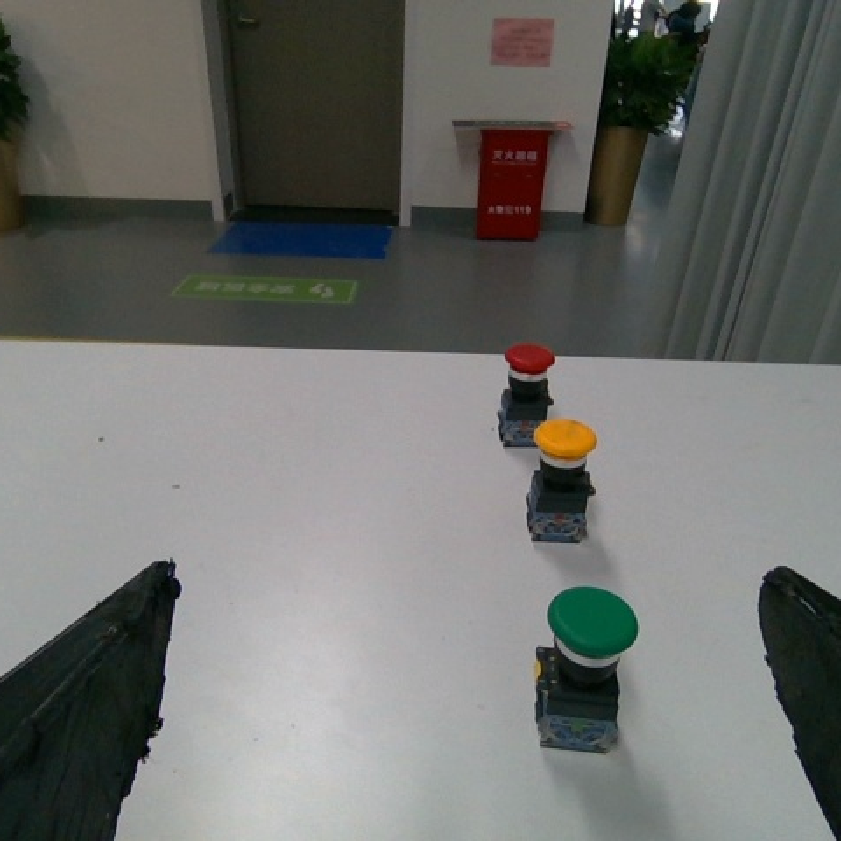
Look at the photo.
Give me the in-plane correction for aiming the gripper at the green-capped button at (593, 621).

Right by 73 mm; down by 146 mm.

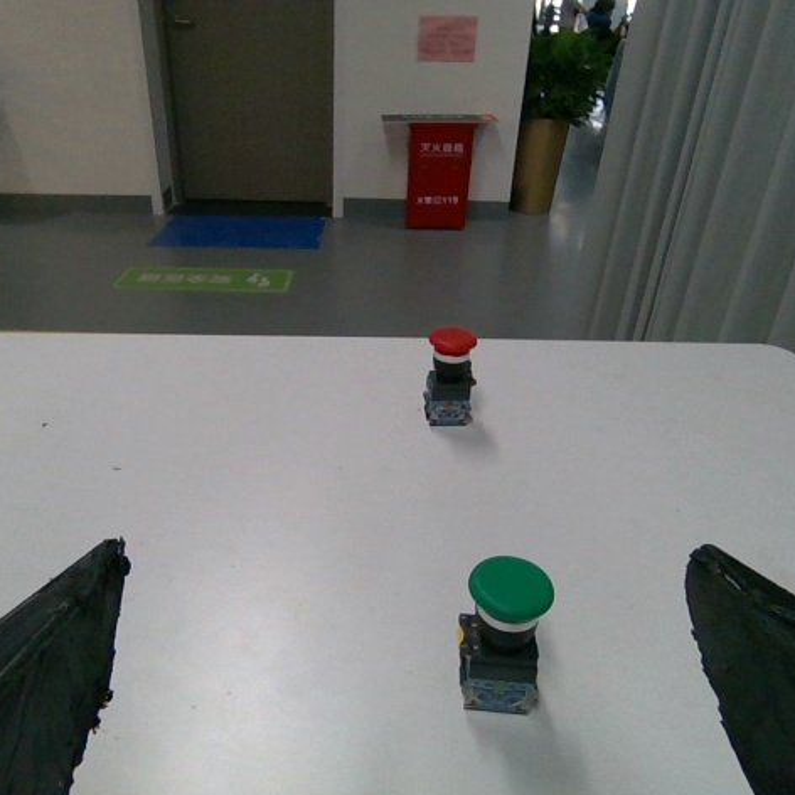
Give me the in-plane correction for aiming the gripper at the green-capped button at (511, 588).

Right by 67 mm; down by 144 mm.

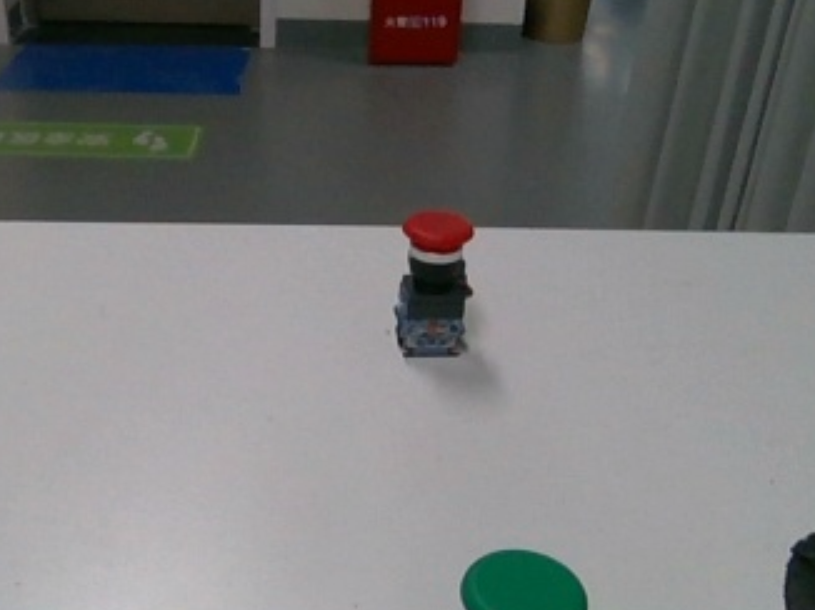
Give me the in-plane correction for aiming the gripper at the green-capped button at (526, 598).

Right by 67 mm; down by 144 mm.

